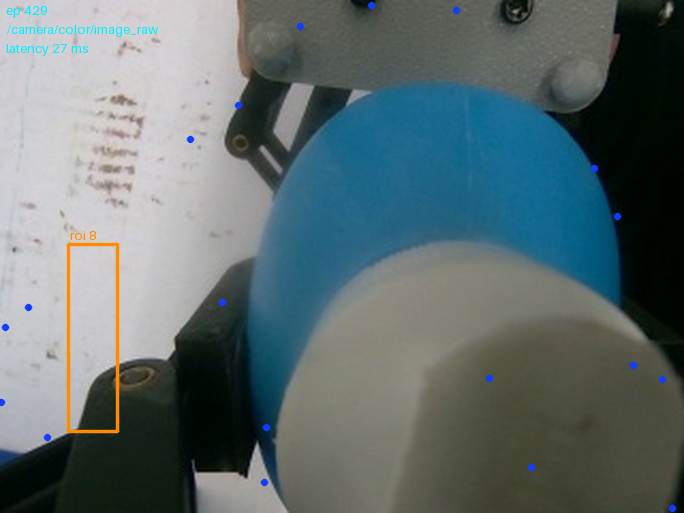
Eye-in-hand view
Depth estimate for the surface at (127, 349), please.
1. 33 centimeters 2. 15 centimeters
1
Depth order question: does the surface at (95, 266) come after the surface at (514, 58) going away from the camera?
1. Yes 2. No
1
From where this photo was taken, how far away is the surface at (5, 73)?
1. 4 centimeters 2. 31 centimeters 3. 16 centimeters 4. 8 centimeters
2
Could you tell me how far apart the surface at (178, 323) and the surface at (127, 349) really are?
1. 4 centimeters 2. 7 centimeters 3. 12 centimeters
1
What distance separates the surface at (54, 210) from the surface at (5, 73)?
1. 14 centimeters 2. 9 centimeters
2
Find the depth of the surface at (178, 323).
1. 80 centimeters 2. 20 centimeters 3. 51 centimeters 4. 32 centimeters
4
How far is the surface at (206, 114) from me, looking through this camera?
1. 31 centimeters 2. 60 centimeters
1
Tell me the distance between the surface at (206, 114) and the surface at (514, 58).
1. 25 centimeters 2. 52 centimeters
1
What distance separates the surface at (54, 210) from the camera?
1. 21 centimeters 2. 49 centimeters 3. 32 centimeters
3
